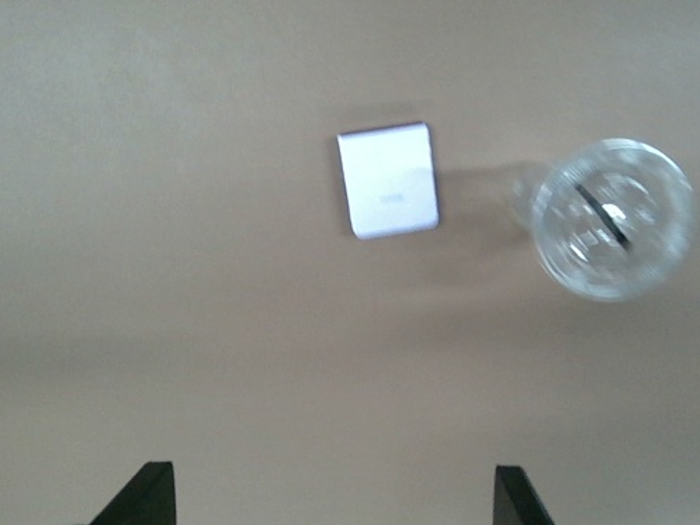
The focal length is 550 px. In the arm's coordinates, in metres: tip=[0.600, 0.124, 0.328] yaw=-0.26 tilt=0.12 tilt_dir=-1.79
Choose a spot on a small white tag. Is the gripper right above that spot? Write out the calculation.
Small white tag: at (387, 162)
Going straight down, the gripper lands at: (357, 259)
Error right in the image: about 0.027 m
Error up in the image: about 0.084 m
Image right, in the arm's axes = (cos(yaw), sin(yaw)) = (cos(-0.26), sin(-0.26)) = (0.966, -0.257)
Image up, in the arm's axes = (-sin(yaw), cos(yaw)) = (0.257, 0.966)
Move = error right * image right + error up * image up = 0.027 * (0.966, -0.257) + 0.084 * (0.257, 0.966) = (0.048, 0.074) m
New position = tip + move = (0.600, 0.124) + (0.048, 0.074) = (0.648, 0.198) m
Distance to move = sqrt(0.048^2 + 0.074^2) = 0.088 m
Lined up (within 0.02 m)? 0.088 >= 0.02, so no
